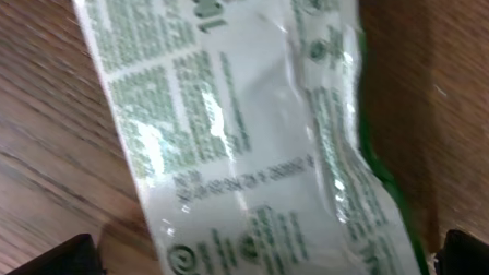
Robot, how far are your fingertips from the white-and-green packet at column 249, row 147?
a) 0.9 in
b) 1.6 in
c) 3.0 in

b

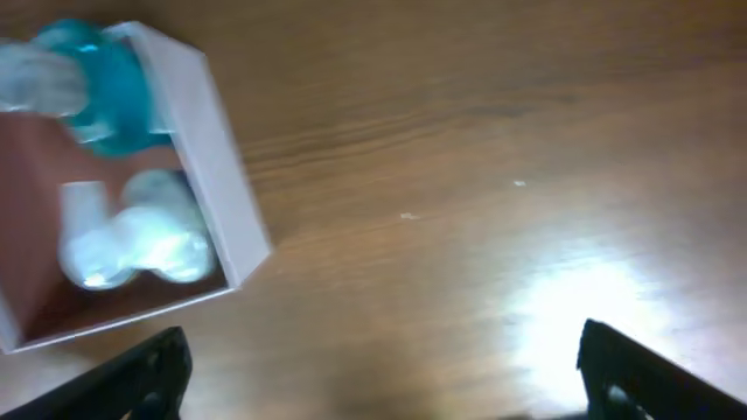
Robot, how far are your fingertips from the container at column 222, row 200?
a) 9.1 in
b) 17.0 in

a

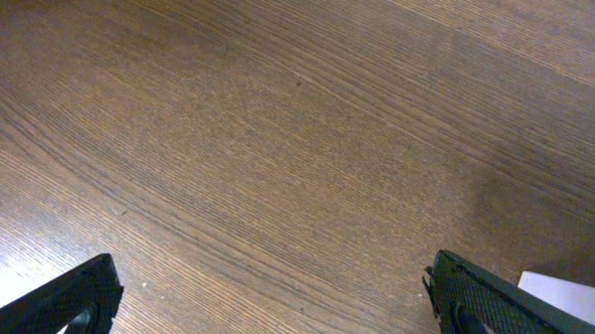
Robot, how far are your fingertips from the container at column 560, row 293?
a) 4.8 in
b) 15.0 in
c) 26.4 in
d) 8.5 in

d

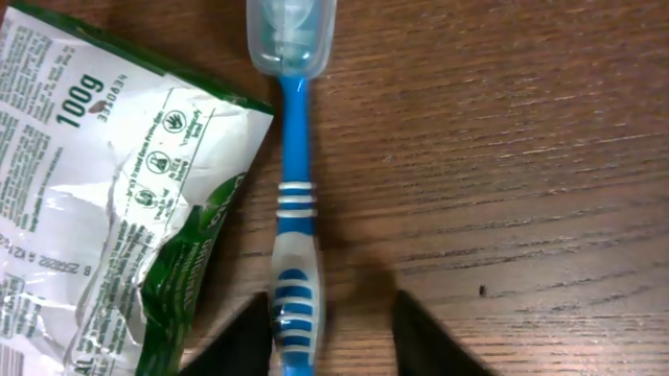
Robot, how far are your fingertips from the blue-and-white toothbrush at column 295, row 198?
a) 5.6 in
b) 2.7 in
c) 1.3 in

c

